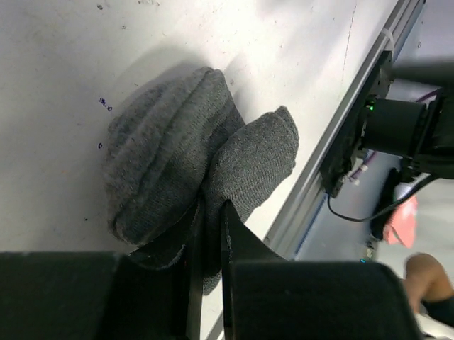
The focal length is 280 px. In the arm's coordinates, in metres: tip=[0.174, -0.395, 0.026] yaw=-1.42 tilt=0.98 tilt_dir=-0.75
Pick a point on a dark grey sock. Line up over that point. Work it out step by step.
Dark grey sock: pixel (171, 151)
Spot straight below the gripper: (214, 204)
Offset right in the image ≈ -0.030 m
Offset up in the image ≈ 0.036 m
Image right, in the arm's axes = (cos(yaw), sin(yaw)) = (cos(-1.42), sin(-1.42)) = (0.150, -0.989)
Image up, in the arm's axes = (-sin(yaw), cos(yaw)) = (0.989, 0.150)
Move = offset right × image right + offset up × image up = -0.030 × (0.150, -0.989) + 0.036 × (0.989, 0.150) = (0.031, 0.035) m
Goal = tip + move = (0.174, -0.395) + (0.031, 0.035) = (0.205, -0.360) m
Length of the move = √(0.031² + 0.035²) = 0.047 m
Lined up before the move (within 0.02 m)? 0.047 ≥ 0.02, so no
